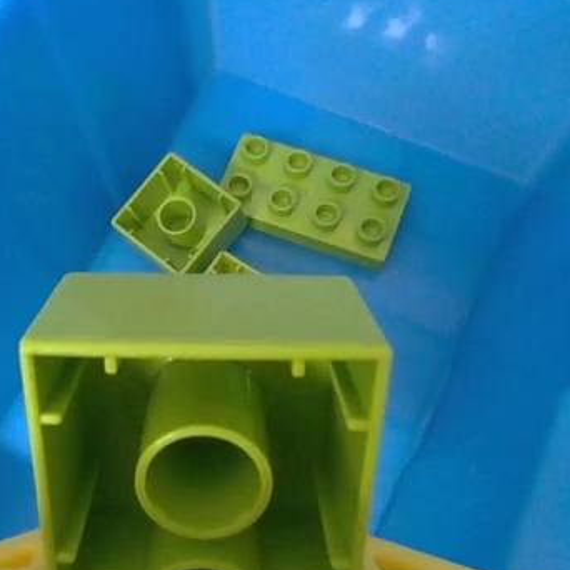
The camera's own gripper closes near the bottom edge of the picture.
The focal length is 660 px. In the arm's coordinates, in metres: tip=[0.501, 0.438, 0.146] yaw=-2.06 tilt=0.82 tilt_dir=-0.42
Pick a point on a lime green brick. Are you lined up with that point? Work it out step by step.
Lime green brick: pixel (204, 427)
Spot straight below the gripper: (204, 559)
Offset right in the picture ≈ 0.003 m
Offset up in the picture ≈ 0.012 m
Picture right, in the arm's axes = (cos(yaw), sin(yaw)) = (cos(-2.06), sin(-2.06)) = (-0.470, -0.883)
Picture up, in the arm's axes = (-sin(yaw), cos(yaw)) = (0.883, -0.470)
Move = offset right * picture right + offset up * picture up = 0.003 * (-0.470, -0.883) + 0.012 * (0.883, -0.470) = (0.009, -0.008) m
Target = tip + move = (0.501, 0.438) + (0.009, -0.008) = (0.510, 0.430) m
Length of the move = sqrt(0.009^2 + (-0.008)^2) = 0.012 m
Lined up (within 0.02 m)? 0.012 < 0.02, so yes
